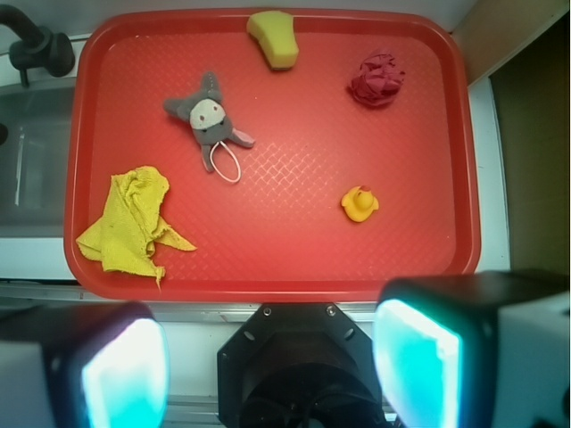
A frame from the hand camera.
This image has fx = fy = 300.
Looking through the camera, point [109, 146] is about 30 centimetres away.
From the viewpoint of this photo, point [539, 140] is 27 centimetres away.
Point [459, 154] and point [166, 198] are 31 centimetres apart.
